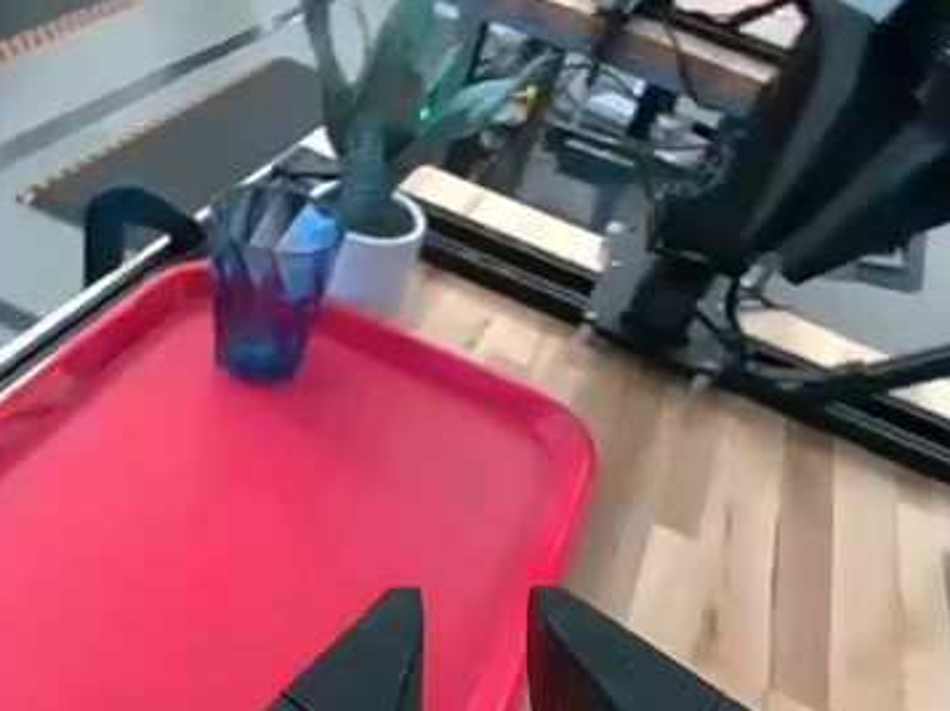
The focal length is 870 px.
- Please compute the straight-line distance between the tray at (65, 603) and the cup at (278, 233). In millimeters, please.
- About 294 millimeters.
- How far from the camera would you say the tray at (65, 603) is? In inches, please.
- About 18.1 inches.
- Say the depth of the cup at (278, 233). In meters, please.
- About 0.604 meters.
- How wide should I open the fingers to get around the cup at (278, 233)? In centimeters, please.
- About 7.6 centimeters.
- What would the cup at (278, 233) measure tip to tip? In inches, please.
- About 5.3 inches.
